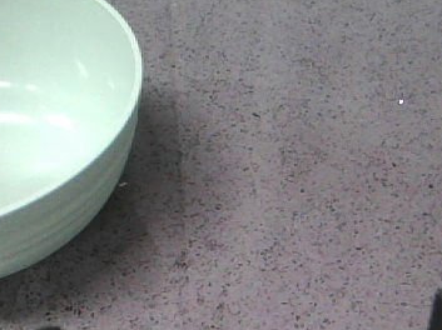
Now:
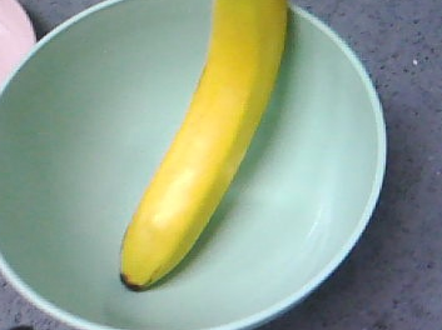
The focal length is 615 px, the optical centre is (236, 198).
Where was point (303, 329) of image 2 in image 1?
[104, 281]
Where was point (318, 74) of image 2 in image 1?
[81, 37]
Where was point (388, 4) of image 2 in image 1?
[150, 22]
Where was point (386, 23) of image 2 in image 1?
[150, 35]
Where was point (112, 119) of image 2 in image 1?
out of view
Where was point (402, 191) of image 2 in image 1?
[184, 154]
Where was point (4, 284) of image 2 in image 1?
out of view
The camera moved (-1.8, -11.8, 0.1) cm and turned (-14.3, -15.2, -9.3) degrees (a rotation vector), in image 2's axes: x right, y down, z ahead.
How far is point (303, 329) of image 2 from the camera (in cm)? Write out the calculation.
Same point in image 1: (104, 281)
Lens distortion: small
Corrected for the turn = (104, 281) rotated by (14.3, 15.2, 9.3) degrees = (270, 118)
Parallax in y = 118 - 329 = -211 px
Pixels from centre = 118 - 198 = -80 px
Depth = (focal length × move down - pixels from centre × move ahead) / parallax = (615 × (-11.8) - (-80) × 0.1) / (-211) = (-7257 - (-8)) / (-211) = -7249 / (-211) = 34.4 cm
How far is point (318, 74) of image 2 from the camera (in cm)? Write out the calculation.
Same point in image 1: (81, 37)
Lens distortion: small
Corrected for the turn = (81, 37) rotated by (14.3, 15.2, 9.3) degrees = (283, -148)
Parallax in y = -148 - 74 = -222 px
Pixels from centre = -148 - 198 = -346 px
Depth = (focal length × move down - pixels from centre × move ahead) / parallax = (615 × (-11.8) - (-346) × 0.1) / (-222) = (-7257 - (-34.6)) / (-222) = -7222.4 / (-222) = 32.5 cm
